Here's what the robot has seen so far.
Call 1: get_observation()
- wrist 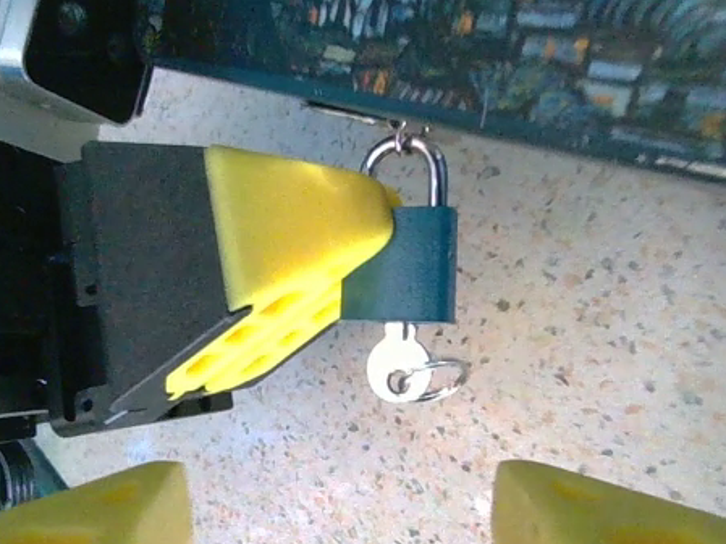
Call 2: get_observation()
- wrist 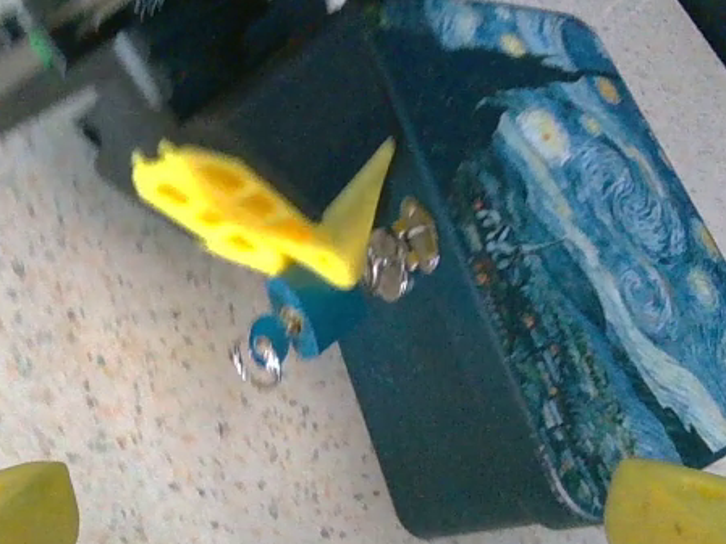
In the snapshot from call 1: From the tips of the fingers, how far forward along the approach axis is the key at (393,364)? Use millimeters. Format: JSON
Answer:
{"value_mm": 46}
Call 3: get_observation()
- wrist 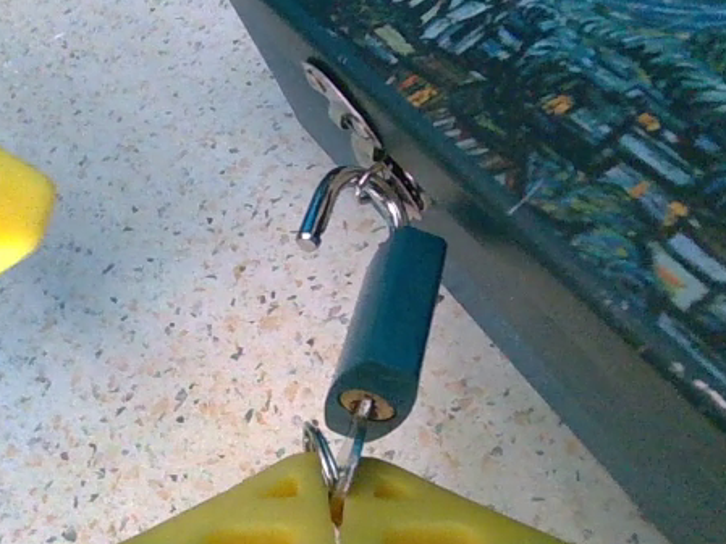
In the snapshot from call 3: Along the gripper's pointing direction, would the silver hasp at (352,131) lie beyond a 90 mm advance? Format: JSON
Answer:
{"value": false}
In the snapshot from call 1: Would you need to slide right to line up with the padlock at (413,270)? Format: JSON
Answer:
{"value": true}
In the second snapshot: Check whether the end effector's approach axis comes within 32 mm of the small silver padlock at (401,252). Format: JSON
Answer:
{"value": true}
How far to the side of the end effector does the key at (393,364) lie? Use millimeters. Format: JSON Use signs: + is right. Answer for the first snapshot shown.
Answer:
{"right_mm": 12}
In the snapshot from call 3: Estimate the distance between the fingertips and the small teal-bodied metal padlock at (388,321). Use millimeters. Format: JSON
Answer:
{"value_mm": 29}
